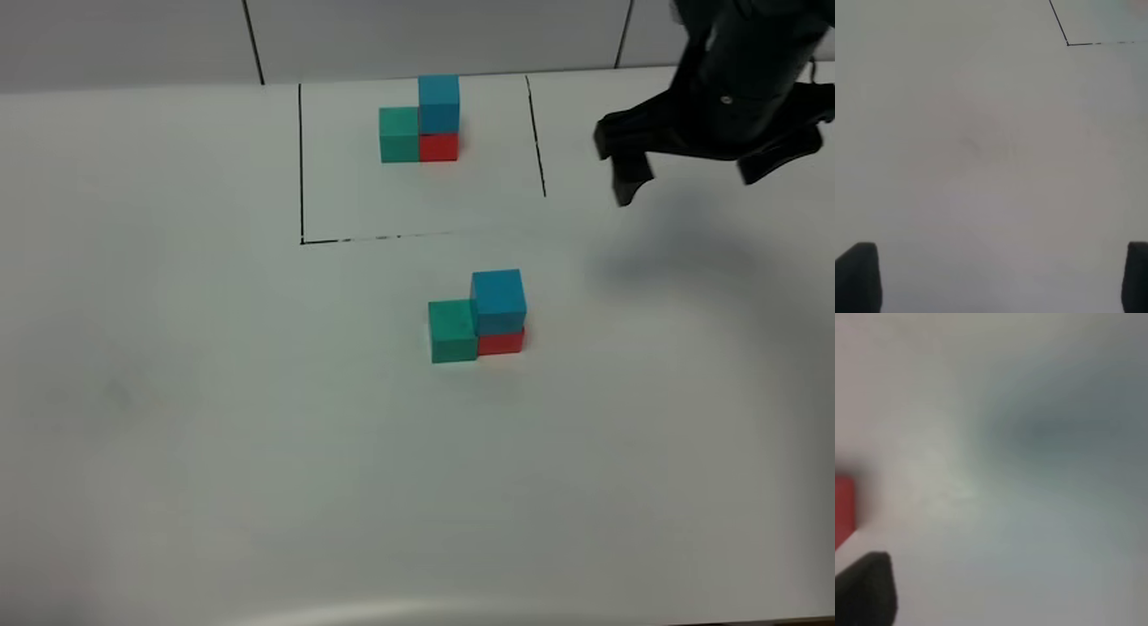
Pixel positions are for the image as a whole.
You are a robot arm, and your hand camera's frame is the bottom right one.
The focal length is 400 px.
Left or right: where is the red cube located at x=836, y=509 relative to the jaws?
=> left
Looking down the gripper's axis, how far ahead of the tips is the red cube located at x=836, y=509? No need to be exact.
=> 12 cm
